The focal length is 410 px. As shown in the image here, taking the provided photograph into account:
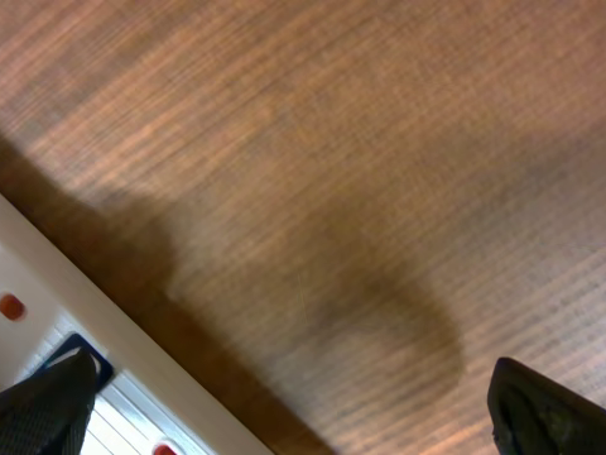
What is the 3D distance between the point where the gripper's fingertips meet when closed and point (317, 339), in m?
0.020

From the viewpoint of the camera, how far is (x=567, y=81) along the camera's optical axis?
101mm

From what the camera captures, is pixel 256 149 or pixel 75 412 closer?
pixel 75 412

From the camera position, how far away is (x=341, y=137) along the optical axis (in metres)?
0.109

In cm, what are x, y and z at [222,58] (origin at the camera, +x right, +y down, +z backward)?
(-2.2, -4.6, -11.1)

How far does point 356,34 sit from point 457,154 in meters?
0.041

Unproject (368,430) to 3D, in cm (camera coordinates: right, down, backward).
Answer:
(1.8, 5.6, -11.3)

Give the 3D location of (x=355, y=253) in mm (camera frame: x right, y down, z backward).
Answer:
(14, 7, -110)

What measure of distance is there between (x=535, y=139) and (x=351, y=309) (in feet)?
0.208

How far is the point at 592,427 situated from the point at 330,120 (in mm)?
83

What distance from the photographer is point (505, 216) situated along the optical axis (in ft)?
0.344

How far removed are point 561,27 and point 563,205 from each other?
0.142ft

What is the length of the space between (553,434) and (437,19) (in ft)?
0.311

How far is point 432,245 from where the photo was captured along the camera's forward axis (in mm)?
108

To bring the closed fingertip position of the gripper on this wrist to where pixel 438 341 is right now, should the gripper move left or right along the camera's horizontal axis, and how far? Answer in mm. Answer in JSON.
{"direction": "right", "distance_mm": 38}

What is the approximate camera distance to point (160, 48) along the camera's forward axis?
4.43 inches

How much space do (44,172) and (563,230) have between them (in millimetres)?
144

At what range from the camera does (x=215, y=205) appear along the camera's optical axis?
4.49 inches

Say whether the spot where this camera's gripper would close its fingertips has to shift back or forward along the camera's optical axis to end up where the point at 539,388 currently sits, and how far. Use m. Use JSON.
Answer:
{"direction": "back", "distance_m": 0.017}

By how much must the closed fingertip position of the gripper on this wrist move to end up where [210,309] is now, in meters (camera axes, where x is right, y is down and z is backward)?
(-0.024, -0.011, -0.022)

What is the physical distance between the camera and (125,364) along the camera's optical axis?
103mm

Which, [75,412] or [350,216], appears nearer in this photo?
[75,412]

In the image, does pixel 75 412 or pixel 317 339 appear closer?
pixel 75 412

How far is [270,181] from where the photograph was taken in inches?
4.40

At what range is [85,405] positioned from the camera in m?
0.090
